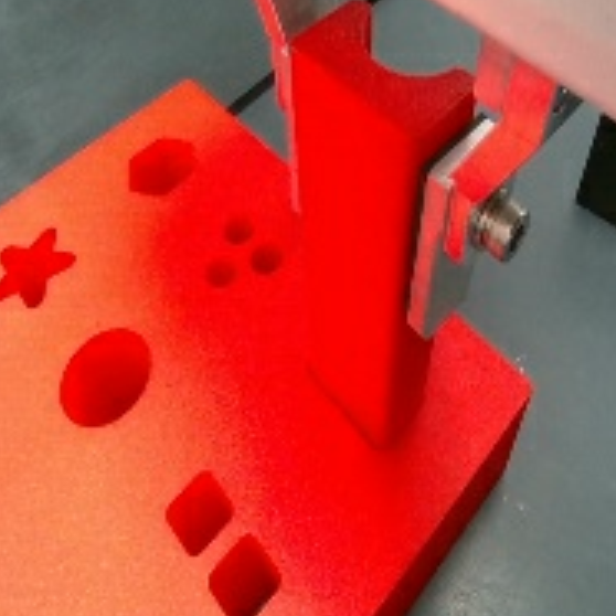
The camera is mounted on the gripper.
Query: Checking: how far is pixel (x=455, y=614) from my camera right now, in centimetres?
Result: 20 centimetres
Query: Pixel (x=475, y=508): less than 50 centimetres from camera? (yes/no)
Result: yes
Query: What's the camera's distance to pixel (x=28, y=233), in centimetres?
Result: 26 centimetres
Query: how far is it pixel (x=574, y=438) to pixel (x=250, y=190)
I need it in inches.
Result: 7 inches
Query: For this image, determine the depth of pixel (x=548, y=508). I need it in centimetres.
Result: 22 centimetres
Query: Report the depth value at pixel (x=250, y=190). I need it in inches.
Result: 10 inches
